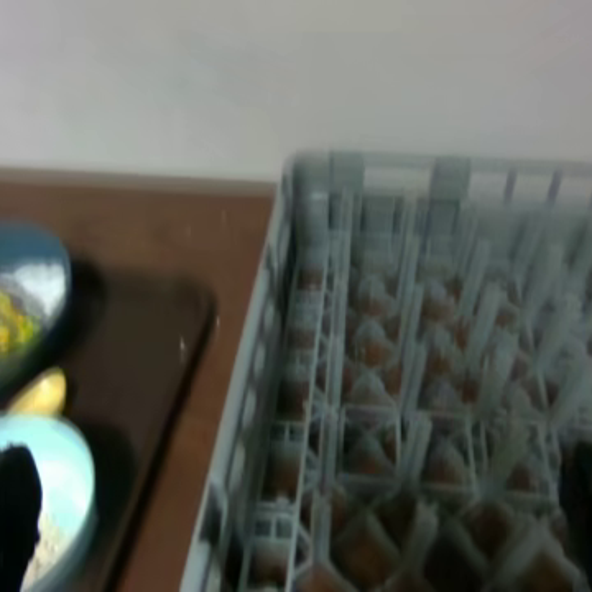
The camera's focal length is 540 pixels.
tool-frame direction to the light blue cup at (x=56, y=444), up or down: down
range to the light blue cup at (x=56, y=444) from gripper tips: 308 mm
